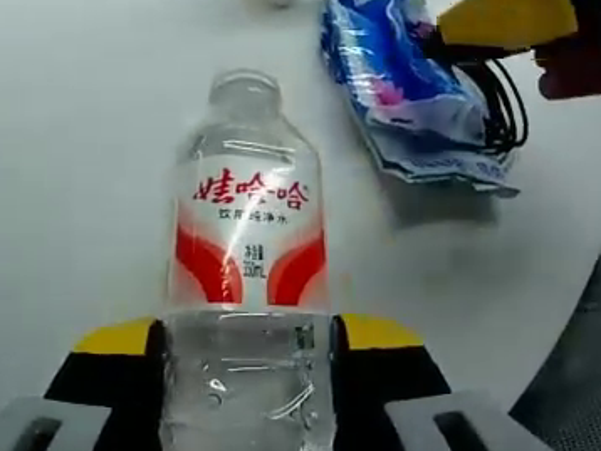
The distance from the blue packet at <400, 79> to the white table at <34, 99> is 22.6 centimeters.
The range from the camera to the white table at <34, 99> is 15.3 centimeters.
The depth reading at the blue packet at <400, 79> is 20.6 centimeters.
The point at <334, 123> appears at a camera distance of 20.8 centimeters.
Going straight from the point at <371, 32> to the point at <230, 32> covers 10.1 centimeters.
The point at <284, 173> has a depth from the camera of 11.3 centimeters.
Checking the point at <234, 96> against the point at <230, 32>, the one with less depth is the point at <234, 96>.
